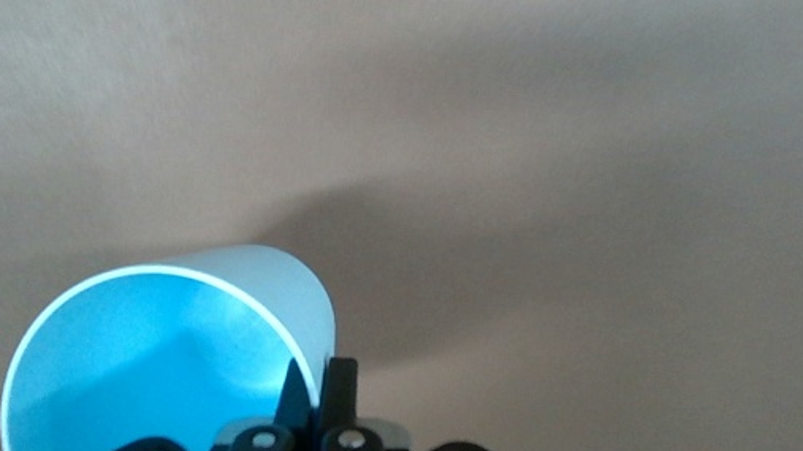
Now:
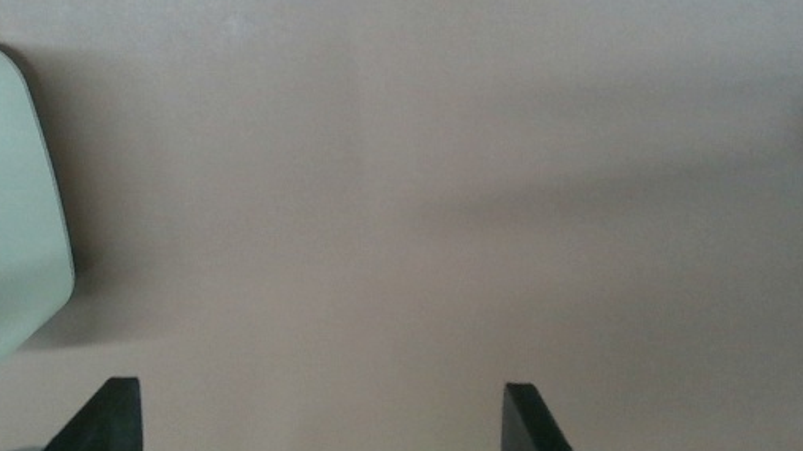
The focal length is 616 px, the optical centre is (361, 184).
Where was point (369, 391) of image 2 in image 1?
out of view
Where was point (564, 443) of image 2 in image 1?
on the gripper
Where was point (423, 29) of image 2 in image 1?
[237, 71]
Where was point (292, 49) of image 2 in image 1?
out of view
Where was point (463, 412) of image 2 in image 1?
out of view
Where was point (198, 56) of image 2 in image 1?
out of view
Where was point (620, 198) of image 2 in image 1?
[687, 365]
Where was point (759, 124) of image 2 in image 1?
out of view
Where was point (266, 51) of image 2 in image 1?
out of view
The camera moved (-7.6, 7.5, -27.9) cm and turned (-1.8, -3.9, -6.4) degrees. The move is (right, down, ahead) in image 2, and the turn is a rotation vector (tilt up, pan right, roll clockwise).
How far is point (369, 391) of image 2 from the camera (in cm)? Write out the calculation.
Match in image 1: out of view, so can't triangulate
Depth: about 59.4 cm
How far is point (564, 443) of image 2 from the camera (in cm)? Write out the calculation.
Match in image 1: it moves with the camera, so can't triangulate
Depth: about 12.2 cm
